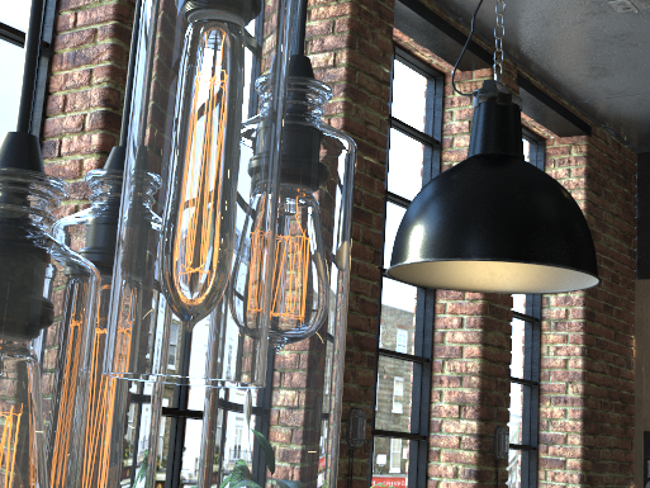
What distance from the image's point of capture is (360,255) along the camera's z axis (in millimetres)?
4186

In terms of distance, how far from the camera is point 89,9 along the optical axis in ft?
10.5

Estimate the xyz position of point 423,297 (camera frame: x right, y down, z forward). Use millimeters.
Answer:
(453, 243, 5182)

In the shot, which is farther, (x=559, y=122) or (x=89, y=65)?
(x=559, y=122)

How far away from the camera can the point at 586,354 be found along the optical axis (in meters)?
6.05

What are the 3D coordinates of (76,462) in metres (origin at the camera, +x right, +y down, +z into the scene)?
(-0.10, 0.08, 0.43)

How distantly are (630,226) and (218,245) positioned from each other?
21.4ft

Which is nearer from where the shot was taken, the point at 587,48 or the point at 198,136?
the point at 198,136

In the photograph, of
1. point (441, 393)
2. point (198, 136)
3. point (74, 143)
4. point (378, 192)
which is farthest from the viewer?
point (441, 393)

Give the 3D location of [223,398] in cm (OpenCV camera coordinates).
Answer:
(-6, 8, 61)

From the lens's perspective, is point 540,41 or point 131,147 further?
point 540,41

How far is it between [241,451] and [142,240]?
5.8 inches

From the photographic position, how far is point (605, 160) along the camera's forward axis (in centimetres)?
643

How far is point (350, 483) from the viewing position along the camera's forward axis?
4.05m

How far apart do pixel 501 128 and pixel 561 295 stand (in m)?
3.47

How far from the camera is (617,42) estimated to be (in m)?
5.15

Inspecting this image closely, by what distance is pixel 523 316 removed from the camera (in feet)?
19.7

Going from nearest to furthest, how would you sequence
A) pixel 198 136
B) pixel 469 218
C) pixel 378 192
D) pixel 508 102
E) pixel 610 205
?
pixel 198 136, pixel 469 218, pixel 508 102, pixel 378 192, pixel 610 205

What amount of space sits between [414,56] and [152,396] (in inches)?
181

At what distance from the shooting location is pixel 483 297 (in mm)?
5050

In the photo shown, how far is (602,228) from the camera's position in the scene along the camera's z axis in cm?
634

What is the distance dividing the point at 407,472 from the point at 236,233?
15.1 feet

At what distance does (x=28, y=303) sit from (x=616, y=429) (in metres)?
6.27
